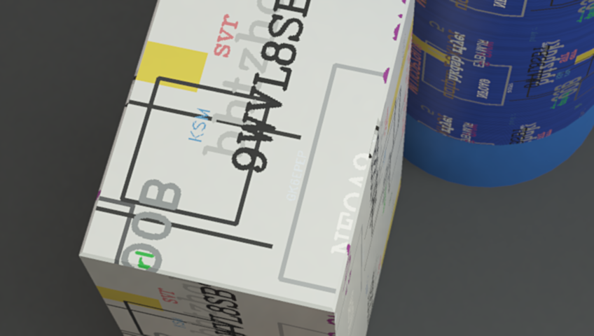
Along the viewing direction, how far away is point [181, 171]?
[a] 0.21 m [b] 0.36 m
[b]
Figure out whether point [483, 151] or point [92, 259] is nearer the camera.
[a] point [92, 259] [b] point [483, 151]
[a]
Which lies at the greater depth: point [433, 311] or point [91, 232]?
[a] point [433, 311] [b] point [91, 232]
[a]
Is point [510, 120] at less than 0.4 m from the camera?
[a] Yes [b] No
[b]
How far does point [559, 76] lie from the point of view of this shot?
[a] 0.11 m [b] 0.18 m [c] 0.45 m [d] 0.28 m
[c]
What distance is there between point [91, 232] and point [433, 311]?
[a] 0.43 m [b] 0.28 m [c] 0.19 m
[c]
